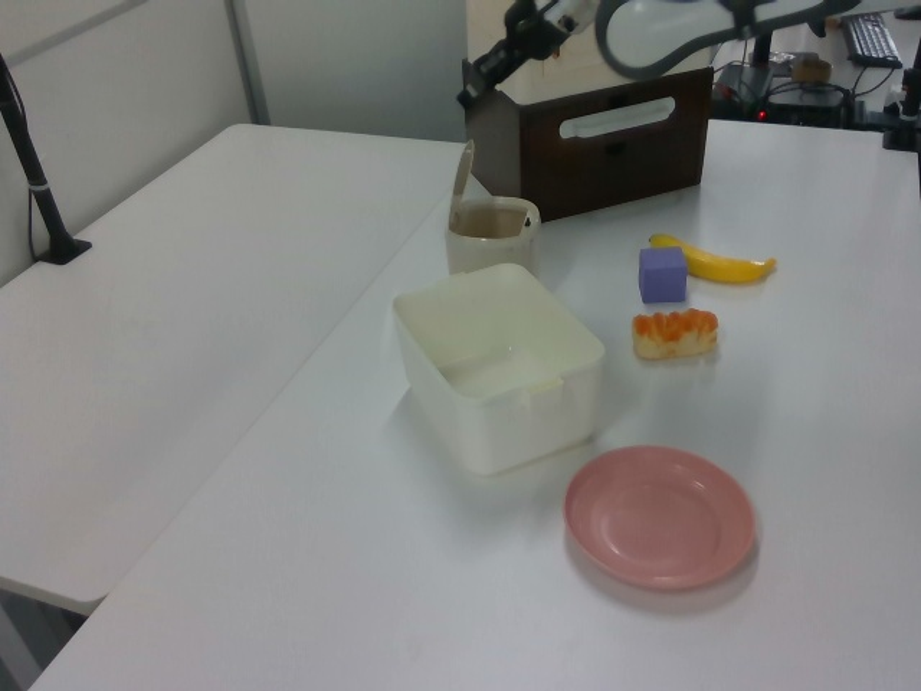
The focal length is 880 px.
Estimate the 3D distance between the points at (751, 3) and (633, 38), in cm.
11.4
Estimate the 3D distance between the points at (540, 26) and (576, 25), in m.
0.042
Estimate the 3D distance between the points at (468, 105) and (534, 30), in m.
0.157
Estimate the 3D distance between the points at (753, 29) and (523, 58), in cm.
32.1
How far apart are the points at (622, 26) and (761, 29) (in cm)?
13.4
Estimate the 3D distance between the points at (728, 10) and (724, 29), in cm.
1.8
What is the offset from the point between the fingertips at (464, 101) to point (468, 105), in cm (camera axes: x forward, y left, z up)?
-0.9, -0.6, -0.8
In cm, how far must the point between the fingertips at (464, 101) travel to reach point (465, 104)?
1.7
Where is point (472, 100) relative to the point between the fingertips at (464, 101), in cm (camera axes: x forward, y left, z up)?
-1.6, -1.1, -0.3
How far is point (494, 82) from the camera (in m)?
1.101
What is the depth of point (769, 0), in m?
0.831
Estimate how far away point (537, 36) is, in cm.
102.4
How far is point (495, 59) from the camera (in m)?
1.054
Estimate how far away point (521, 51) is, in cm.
104.1
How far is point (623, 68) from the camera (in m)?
0.912
